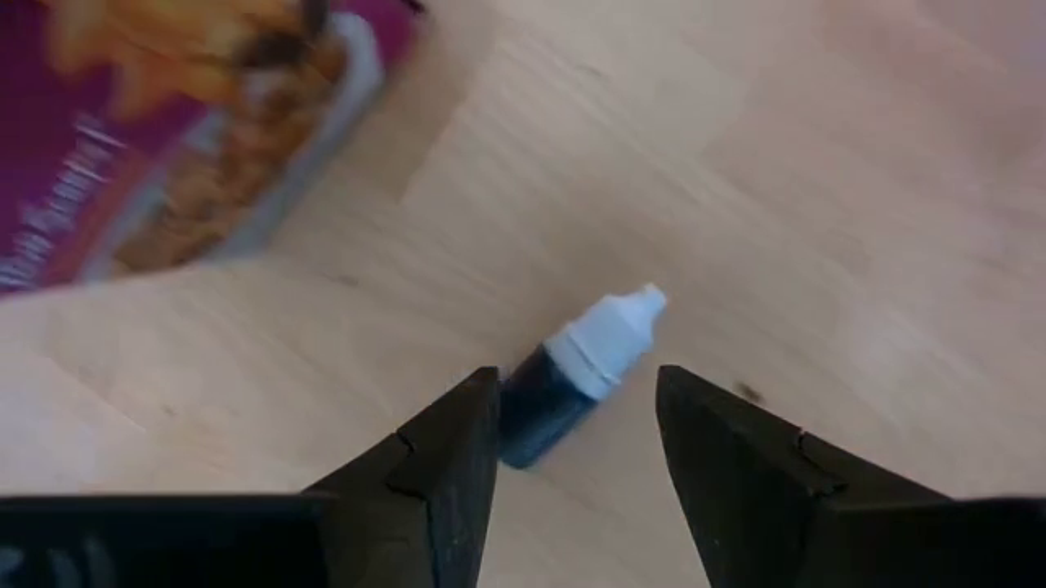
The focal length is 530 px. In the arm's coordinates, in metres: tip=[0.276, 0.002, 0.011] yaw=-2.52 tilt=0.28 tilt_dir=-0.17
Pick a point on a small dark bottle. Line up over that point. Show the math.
Small dark bottle: pixel (563, 379)
Going straight down, the gripper lands at: (580, 375)
Gap right in the image ≈ -0.004 m
Gap up in the image ≈ -0.001 m
Image right, in the arm's axes = (cos(yaw), sin(yaw)) = (cos(-2.52), sin(-2.52)) = (-0.813, -0.582)
Image up, in the arm's axes = (-sin(yaw), cos(yaw)) = (0.582, -0.813)
Move = gap right · image right + gap up · image up = -0.004 · (-0.813, -0.582) + (-0.001) · (0.582, -0.813) = (0.003, 0.003) m
Goal = tip + move = (0.276, 0.002) + (0.003, 0.003) = (0.279, 0.005) m
Length of the move = √(0.003² + 0.003²) = 0.004 m
Already lined up (within 0.02 m)? 0.004 < 0.02, so yes
